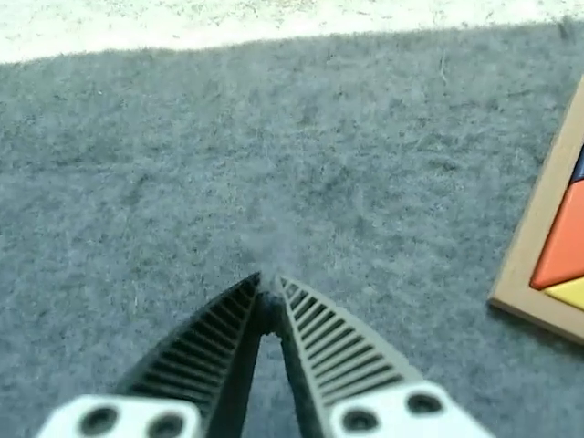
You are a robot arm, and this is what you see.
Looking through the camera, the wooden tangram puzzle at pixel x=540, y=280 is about 0.15 m away.
